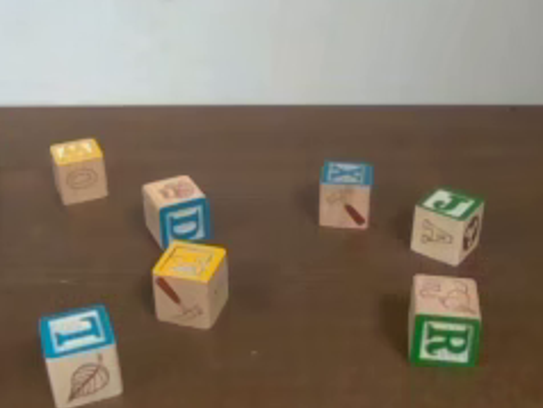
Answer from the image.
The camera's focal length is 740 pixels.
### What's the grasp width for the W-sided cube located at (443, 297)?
roughly 3.0 cm

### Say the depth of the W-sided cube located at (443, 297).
roughly 34.3 cm

